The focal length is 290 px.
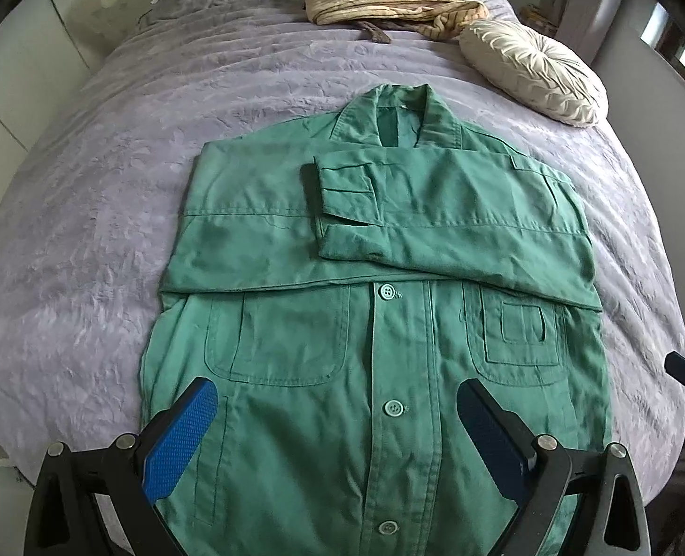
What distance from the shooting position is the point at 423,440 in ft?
0.638

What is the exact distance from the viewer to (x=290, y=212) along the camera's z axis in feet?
0.955

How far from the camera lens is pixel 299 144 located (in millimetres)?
322

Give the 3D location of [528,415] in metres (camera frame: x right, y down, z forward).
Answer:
(0.172, 0.122, 0.204)

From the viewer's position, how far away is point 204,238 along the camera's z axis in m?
0.281

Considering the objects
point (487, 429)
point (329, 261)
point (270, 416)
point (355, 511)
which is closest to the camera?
point (487, 429)

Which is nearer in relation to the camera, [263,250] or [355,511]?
[355,511]

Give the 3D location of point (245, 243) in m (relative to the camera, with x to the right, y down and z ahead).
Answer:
(-0.096, -0.035, 0.279)

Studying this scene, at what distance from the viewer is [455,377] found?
227 mm

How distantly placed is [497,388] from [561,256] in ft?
0.614

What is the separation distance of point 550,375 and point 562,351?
0.035 meters

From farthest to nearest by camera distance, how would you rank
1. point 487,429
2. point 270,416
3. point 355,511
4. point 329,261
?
1. point 329,261
2. point 270,416
3. point 355,511
4. point 487,429

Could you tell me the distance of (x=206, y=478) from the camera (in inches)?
7.44

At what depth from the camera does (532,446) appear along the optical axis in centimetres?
6.0

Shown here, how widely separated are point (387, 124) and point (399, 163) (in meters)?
0.070

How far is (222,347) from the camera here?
242 millimetres

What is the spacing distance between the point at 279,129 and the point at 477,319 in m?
0.321

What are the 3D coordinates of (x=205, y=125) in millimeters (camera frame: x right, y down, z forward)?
(-201, -231, 356)

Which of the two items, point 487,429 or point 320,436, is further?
point 320,436

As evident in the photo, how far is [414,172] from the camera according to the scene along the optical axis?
30.8cm

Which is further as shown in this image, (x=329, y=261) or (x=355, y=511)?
(x=329, y=261)

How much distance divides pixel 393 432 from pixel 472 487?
87 mm

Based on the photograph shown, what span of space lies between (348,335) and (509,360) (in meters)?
0.156
